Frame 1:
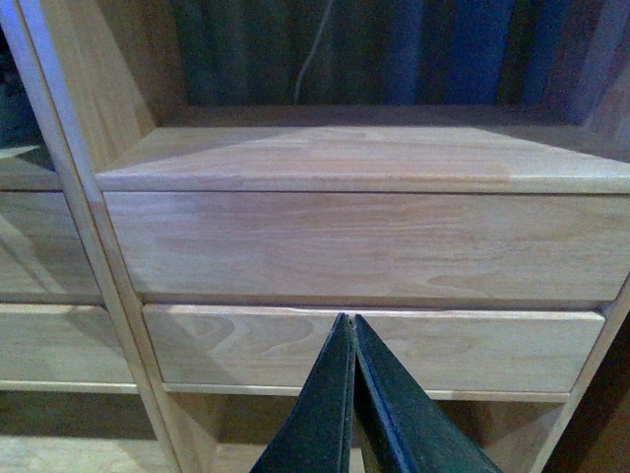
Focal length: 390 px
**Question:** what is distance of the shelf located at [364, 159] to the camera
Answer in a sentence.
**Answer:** Along the camera's viewing axis, the shelf located at [364, 159] is 0.412 m out.

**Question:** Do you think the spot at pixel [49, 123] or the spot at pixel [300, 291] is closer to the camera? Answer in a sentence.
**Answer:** Looking at the spot at pixel [49, 123] and the spot at pixel [300, 291], what sits nearer the lens is the spot at pixel [49, 123].

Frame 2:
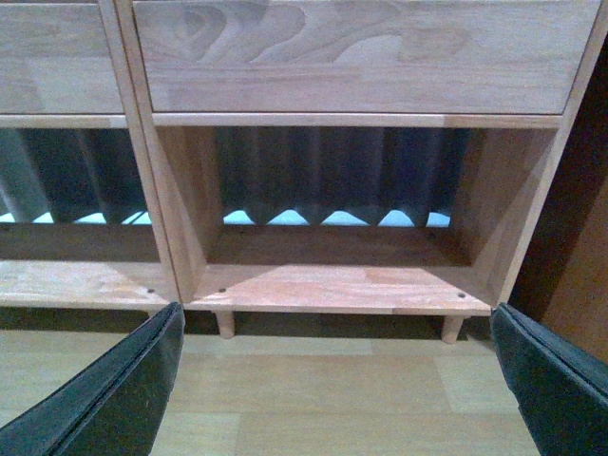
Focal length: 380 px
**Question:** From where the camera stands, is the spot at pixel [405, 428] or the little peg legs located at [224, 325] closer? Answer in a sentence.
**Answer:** Between the little peg legs located at [224, 325] and the spot at pixel [405, 428], the nearer to the camera turns out to be the spot at pixel [405, 428].

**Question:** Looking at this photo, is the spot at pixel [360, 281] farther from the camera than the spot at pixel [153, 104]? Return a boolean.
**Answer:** True

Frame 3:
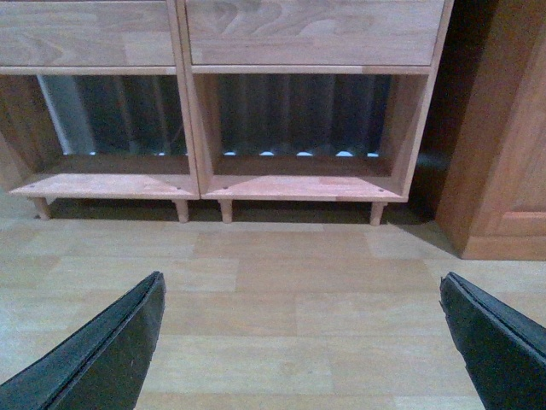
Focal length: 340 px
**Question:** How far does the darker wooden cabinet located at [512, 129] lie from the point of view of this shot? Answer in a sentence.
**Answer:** In camera coordinates, the darker wooden cabinet located at [512, 129] has a depth of 0.740 m.

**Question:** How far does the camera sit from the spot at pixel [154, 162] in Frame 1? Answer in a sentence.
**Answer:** The spot at pixel [154, 162] in Frame 1 lies at roughly 0.414 m from the camera.

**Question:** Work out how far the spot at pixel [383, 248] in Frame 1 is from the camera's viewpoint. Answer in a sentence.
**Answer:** Seen from the camera, the spot at pixel [383, 248] in Frame 1 lies at a depth of 0.413 m.

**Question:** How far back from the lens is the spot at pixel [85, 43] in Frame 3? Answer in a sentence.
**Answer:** Measured from the camera, the spot at pixel [85, 43] in Frame 3 is 0.795 m away.

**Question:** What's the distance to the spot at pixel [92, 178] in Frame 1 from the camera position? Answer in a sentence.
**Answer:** The z-distance from the camera to the spot at pixel [92, 178] in Frame 1 is 0.385 m.

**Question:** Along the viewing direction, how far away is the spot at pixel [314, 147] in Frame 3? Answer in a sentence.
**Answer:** The picture puts the spot at pixel [314, 147] in Frame 3 at a depth of 1.255 m.

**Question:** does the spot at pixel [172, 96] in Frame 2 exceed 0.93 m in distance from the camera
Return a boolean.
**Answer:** False

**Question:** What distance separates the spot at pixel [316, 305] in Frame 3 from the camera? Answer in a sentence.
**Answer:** The camera depth at the spot at pixel [316, 305] in Frame 3 is 0.784 m.

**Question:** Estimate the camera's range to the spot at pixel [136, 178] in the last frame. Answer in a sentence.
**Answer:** The camera is separated from the spot at pixel [136, 178] in the last frame by 1.115 m.

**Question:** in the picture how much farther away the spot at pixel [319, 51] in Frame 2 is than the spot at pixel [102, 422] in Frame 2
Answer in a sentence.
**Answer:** The extra depth of the spot at pixel [319, 51] in Frame 2 over the spot at pixel [102, 422] in Frame 2 is 0.372 m.

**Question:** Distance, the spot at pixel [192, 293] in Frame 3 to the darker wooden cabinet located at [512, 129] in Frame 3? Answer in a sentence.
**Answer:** The spot at pixel [192, 293] in Frame 3 and the darker wooden cabinet located at [512, 129] in Frame 3 sit about 0.817 m from each other.

